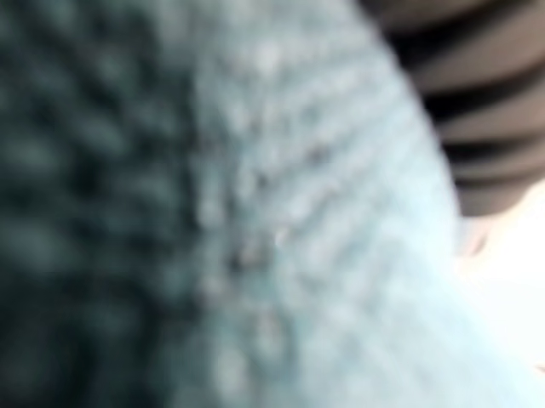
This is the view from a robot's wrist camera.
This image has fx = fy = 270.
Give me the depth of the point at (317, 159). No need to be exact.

approx. 3 inches

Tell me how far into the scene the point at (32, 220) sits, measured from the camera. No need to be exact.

approx. 3 inches

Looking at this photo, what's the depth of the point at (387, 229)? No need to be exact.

approx. 3 inches

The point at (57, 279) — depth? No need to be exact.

approx. 3 inches

